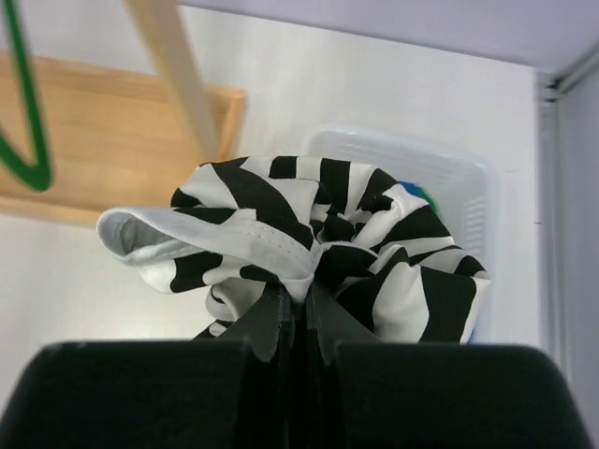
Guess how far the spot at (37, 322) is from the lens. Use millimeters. It's about 495 millimeters away.
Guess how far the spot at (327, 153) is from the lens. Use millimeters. It's about 510 millimeters away.
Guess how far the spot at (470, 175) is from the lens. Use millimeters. It's about 492 millimeters away.
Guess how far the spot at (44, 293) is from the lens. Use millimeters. It's about 505 millimeters away.
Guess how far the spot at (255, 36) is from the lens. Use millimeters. It's about 634 millimeters away.
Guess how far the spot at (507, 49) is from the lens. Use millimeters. It's about 633 millimeters away.
